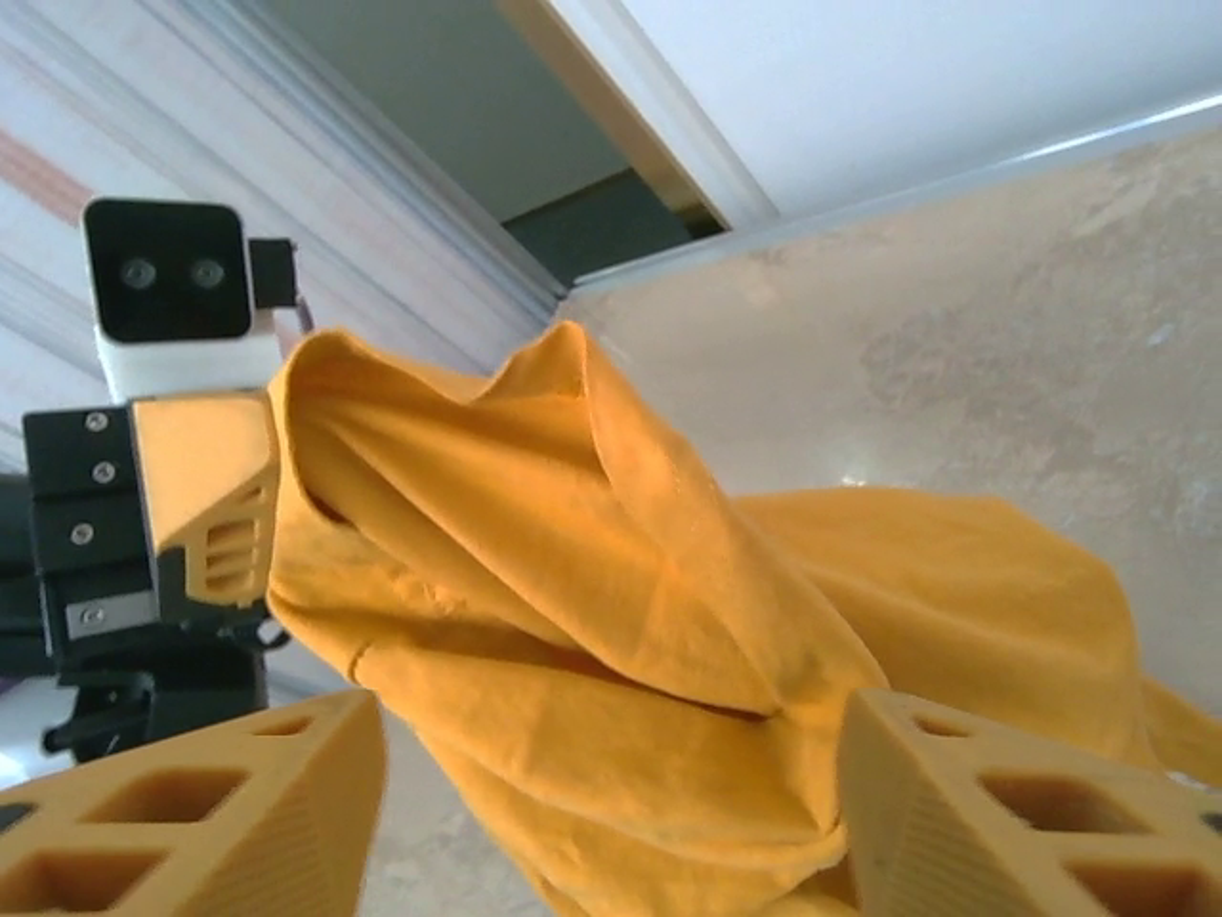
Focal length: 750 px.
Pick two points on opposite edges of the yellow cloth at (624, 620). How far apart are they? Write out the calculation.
Physical size ≈ 23.9 cm
Edges: (281, 620), (1129, 620)
Apparent size = 1129 - 281 = 848 px
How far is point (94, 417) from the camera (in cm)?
20.0
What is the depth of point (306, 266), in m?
0.782
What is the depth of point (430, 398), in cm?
16.2
